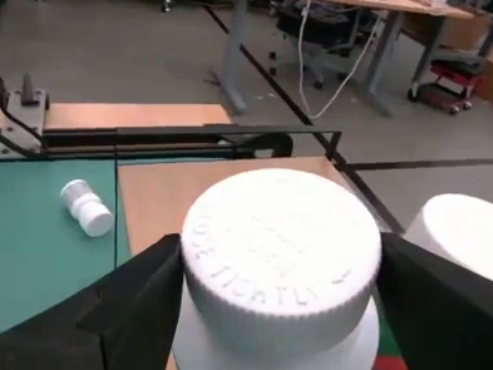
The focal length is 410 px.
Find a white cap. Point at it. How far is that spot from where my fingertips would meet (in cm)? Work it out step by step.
Where the fingertips would meet: pixel (276, 251), depth ~ 10.9 cm
White cap: pixel (281, 235), depth ~ 10.1 cm
Ahead = object depth - fingertip depth = 10.1 - 10.9 = -0.8 cm
Right of the fingertips ~ 0.1 cm
Down from the fingertips ~ -0.5 cm
Total distance = sqrt(ahead**2 + right**2 + down**2) = sqrt((-0.8)**2 + 0.1**2 + (-0.5)**2) = 0.9 cm
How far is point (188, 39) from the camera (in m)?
3.507
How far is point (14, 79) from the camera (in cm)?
246.4
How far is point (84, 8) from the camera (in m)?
3.660
